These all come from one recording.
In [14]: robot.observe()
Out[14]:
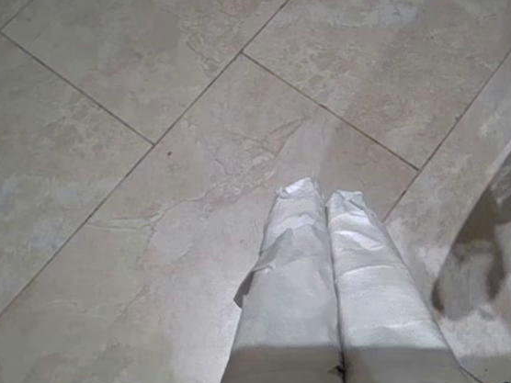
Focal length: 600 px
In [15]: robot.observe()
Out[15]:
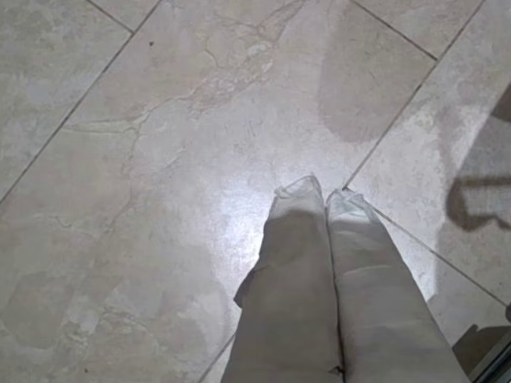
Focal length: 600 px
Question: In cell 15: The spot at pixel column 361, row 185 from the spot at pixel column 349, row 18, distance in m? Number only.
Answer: 0.217

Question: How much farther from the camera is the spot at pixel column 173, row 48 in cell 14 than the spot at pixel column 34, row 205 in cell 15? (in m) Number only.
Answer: 0.205

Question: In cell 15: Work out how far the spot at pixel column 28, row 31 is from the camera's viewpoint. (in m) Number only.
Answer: 0.793

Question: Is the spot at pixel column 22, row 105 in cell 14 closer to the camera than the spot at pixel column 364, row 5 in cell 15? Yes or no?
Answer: no

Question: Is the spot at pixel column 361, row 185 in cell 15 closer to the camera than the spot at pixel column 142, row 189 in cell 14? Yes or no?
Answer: yes

